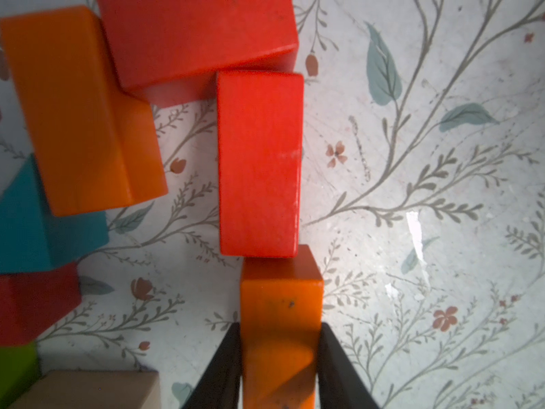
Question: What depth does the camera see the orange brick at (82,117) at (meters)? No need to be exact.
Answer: Roughly 0.08 meters.

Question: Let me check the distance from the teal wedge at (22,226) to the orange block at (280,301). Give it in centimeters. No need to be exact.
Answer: Best guess: 9 centimeters.

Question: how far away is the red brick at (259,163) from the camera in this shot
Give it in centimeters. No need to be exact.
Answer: It's roughly 8 centimeters from the lens.

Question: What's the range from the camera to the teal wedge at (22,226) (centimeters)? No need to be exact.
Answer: Around 8 centimeters.

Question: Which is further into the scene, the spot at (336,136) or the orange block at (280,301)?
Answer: The spot at (336,136) is more distant.

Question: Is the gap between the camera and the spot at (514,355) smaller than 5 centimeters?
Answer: No

